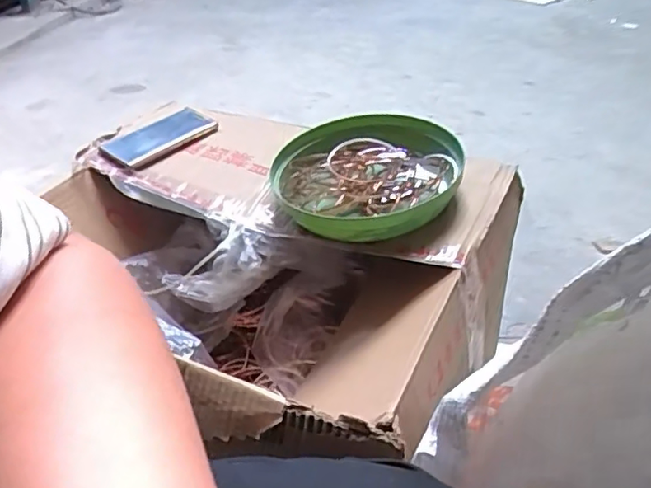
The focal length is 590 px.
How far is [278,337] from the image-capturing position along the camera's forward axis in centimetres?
78.5

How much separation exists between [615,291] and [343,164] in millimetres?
467

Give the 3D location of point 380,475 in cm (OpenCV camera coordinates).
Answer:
(2.9, 12.1, 30.9)

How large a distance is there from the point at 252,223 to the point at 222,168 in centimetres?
13.2

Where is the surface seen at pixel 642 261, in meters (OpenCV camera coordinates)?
(0.170, 0.010, 0.315)

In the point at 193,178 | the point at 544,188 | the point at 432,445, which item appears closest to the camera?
the point at 432,445

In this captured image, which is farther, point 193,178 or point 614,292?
point 193,178

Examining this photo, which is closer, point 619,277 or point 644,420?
point 619,277

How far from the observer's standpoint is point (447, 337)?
574 mm

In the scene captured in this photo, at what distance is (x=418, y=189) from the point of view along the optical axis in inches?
28.05

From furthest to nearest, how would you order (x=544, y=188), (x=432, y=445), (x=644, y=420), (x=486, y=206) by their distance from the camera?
(x=544, y=188) → (x=486, y=206) → (x=432, y=445) → (x=644, y=420)

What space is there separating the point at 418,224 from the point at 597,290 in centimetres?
33.7

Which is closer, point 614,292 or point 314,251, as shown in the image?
point 614,292

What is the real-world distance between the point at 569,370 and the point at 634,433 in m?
0.05

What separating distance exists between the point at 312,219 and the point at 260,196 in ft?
0.41

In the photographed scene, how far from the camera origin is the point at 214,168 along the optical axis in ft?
2.66

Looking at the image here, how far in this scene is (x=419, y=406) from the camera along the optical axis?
50.9cm

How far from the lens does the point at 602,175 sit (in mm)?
1803

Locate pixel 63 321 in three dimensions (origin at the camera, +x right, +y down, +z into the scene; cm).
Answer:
(-10.0, 3.0, 22.3)

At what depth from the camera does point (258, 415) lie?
1.584 ft

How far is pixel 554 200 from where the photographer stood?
162.9 cm

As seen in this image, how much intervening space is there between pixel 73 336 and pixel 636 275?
28.3 centimetres

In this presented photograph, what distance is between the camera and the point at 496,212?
69.2 cm
